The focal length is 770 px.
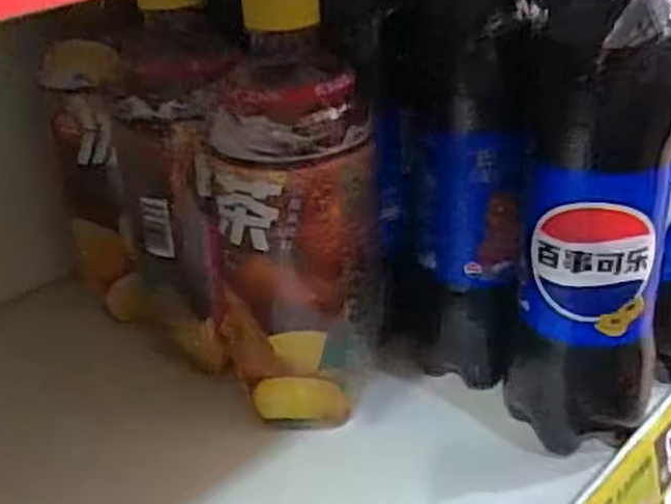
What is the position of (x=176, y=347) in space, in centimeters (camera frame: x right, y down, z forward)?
(-8.5, 5.1, 41.4)

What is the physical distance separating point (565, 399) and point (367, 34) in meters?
0.189

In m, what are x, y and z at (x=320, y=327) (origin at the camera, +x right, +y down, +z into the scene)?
(-0.007, 0.033, 0.344)

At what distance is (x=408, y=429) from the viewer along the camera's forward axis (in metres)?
0.377

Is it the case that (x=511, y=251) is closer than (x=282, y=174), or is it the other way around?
(x=282, y=174)

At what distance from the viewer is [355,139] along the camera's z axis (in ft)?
1.011

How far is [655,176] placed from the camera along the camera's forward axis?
11.81 inches

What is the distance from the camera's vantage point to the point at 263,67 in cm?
34.8

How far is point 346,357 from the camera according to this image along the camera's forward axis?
35.5cm

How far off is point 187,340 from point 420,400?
0.125 metres

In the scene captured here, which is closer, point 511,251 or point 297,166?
point 297,166

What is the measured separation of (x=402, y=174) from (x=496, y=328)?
8.8 centimetres

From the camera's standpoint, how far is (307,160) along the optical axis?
0.976 feet

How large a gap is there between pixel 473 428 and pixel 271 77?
7.55 inches

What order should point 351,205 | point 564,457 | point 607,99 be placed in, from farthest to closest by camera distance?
point 564,457 → point 351,205 → point 607,99

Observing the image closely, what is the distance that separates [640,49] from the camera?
0.911 feet

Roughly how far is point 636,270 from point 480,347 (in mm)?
104

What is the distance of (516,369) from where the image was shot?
0.361m

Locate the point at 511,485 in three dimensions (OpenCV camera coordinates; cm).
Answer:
(7.7, 10.3, 34.4)

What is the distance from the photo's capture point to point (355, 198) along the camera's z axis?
1.046ft

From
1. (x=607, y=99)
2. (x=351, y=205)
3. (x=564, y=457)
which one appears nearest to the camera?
(x=607, y=99)

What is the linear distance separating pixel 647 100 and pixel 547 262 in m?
0.073

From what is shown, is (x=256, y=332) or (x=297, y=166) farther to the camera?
(x=256, y=332)
